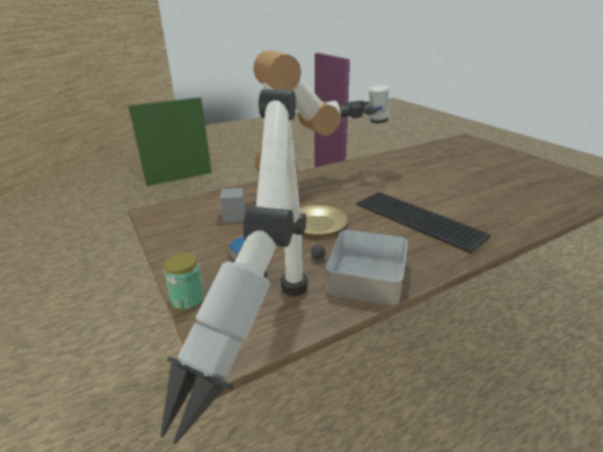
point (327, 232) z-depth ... 1.2 m.
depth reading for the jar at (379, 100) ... 1.4 m.
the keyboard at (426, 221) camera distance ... 1.3 m.
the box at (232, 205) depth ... 1.3 m.
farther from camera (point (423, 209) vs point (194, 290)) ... Point (423, 209).
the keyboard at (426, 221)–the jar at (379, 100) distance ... 0.5 m.
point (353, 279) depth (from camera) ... 1.0 m.
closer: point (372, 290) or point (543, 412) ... Point (372, 290).
